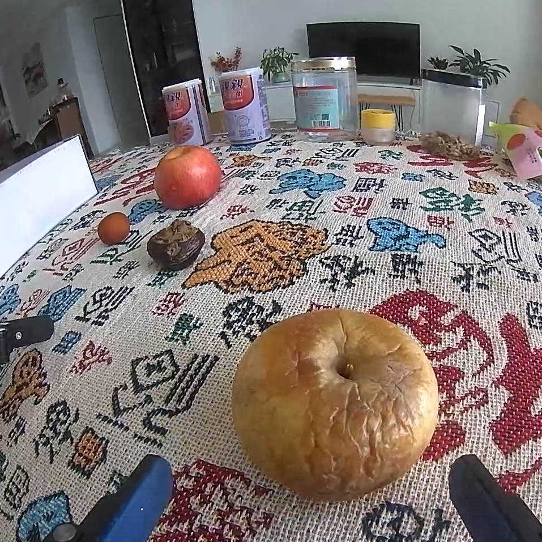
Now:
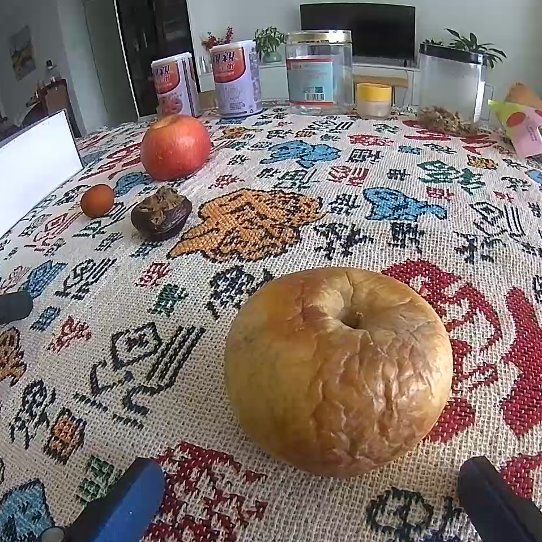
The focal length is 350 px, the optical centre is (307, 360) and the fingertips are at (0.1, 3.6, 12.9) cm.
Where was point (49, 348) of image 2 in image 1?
[71, 370]
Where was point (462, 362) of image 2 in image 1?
[454, 387]
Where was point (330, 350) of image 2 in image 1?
[321, 406]
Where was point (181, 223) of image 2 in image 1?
[195, 254]
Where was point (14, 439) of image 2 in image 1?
[39, 454]
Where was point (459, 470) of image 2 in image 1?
[449, 485]
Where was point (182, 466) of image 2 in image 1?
[198, 481]
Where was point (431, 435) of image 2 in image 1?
[424, 455]
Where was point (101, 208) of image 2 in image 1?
[117, 235]
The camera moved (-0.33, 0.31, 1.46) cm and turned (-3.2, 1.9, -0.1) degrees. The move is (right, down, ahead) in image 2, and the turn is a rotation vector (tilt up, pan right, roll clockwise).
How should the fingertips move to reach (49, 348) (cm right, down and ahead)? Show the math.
Match in image 1: (71, 370)
Lens distortion: too large to triangulate
Depth by eye ≈ 15.8 cm
Right of the camera ≈ -14.6 cm
Down from the camera ≈ -0.7 cm
Offset = (right, down, depth) − fingertips = (-14.6, -0.7, 15.8) − (0.1, 3.6, 12.9) = (-14.7, -4.3, 2.9) cm
Between the fingers? no
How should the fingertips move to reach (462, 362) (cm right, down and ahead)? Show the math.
Match in image 1: (454, 387)
Lens distortion: large, but it has little effect on this depth
Corrected for the turn = (454, 387) rotated by (3.2, -1.9, 0.1) degrees = (440, 367)
Disparity in x = 440 − 462 = -22 px
Pixels from centre = 440 − 307 = 133 px
Depth = (focal length × move right − pixels from centre × move ahead) ÷ disparity = (350 × (-0.33) − 133 × 1.46) ÷ (-22) = (-115.5 − 194.18) ÷ (-22) = -309.68 ÷ (-22) = 14.1 cm
Right of the camera ≈ 6.7 cm
Down from the camera ≈ 0.1 cm
Offset = (right, down, depth) − fingertips = (6.7, 0.1, 14.1) − (0.1, 3.6, 12.9) = (6.6, -3.5, 1.2) cm
Between the fingers? no
